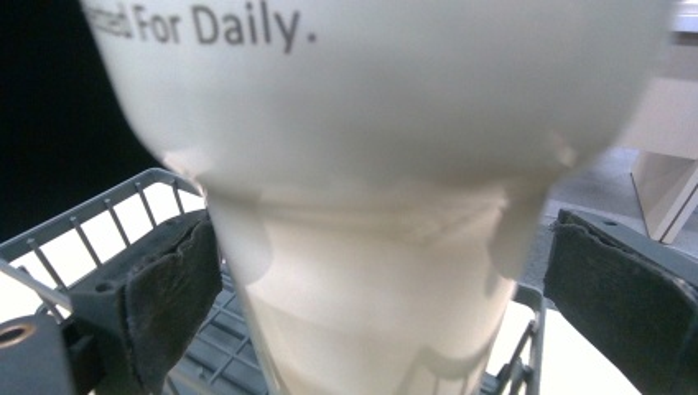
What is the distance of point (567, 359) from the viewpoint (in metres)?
0.229

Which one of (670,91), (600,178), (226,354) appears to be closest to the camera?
(226,354)

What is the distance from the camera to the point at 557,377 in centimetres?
22.0

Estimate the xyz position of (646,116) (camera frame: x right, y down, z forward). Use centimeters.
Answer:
(92.2, -25.2, 109.9)

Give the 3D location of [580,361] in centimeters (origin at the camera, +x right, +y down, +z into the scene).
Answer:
(14.9, 10.5, 22.8)

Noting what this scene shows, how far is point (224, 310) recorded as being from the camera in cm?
22.0

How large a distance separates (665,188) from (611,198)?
0.241 m

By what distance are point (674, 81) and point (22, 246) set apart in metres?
1.430

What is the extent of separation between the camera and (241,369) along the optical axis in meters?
0.197

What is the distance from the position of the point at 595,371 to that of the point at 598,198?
5.256 feet

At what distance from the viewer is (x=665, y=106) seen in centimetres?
106.3

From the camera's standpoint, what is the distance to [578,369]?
0.736 ft

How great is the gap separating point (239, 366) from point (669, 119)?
4.597 ft

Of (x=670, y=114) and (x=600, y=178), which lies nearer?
(x=670, y=114)

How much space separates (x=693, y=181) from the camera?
115.1 cm

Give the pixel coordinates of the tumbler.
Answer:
(371, 204)

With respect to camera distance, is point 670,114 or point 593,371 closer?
point 593,371

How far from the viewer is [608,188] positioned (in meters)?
1.589
